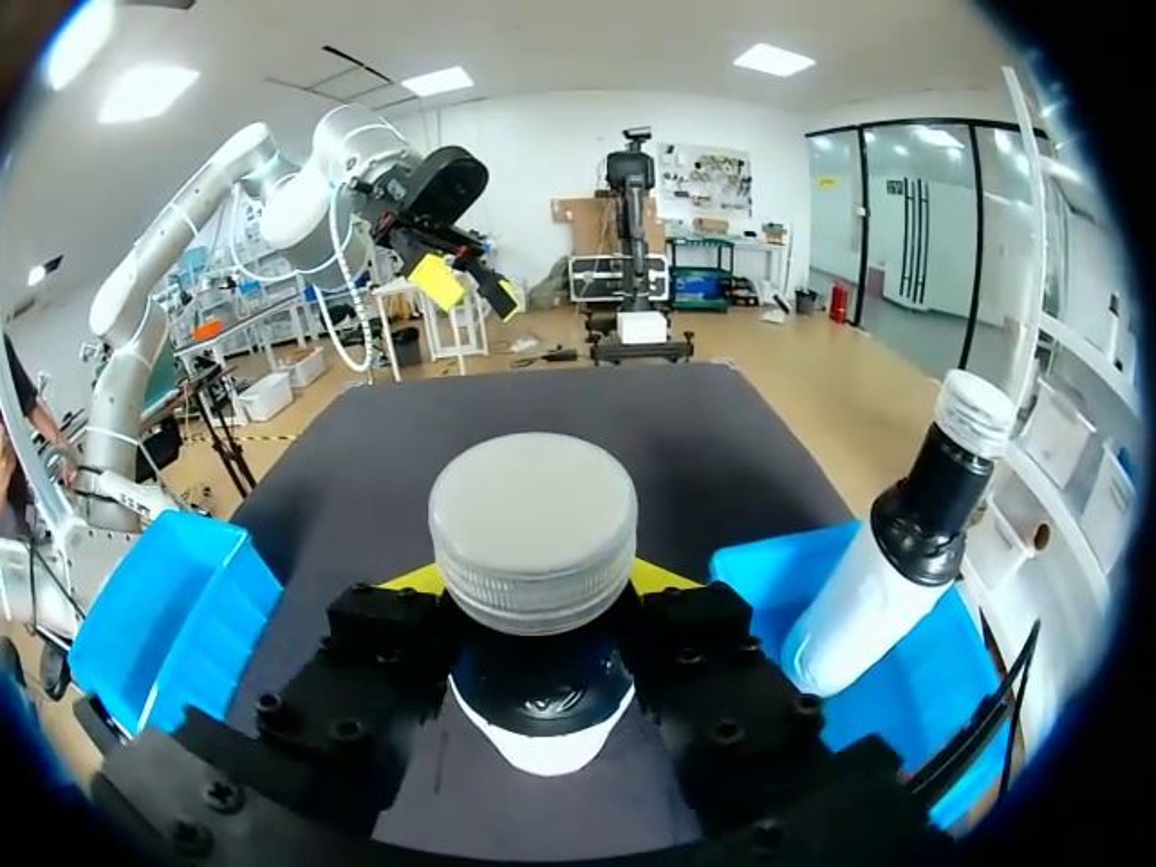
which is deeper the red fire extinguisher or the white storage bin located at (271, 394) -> The red fire extinguisher
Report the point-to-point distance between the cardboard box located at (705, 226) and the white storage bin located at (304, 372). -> 4.249 m
